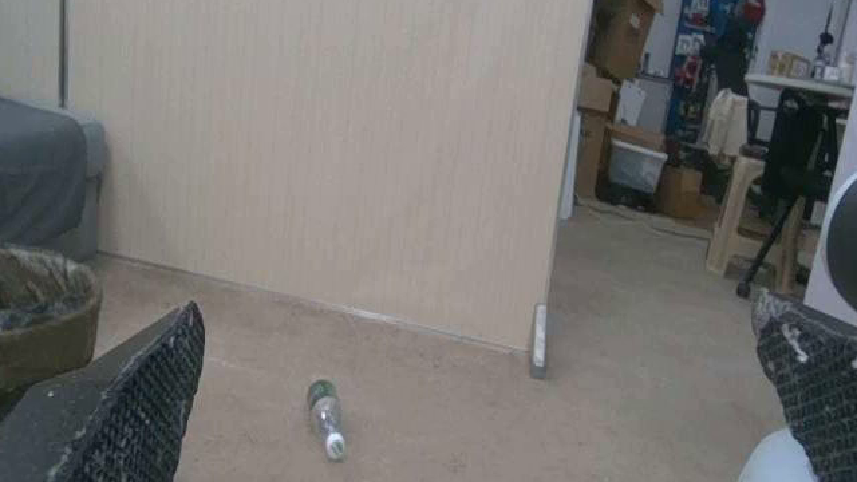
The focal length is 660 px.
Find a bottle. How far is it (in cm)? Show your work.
Location: (322, 398)
Endpoints: (318, 380), (336, 459)
Size in pixels = √((336 − 318)² + (459 − 380)²) = 81 px
Actual size ≈ 13.1 cm
Distance = focal length × actual size / size in pixels = 660 × 13.1 / 81 = 106.7 cm
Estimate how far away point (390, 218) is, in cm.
163.9
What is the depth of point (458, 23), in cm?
150.6
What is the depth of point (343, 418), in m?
1.208
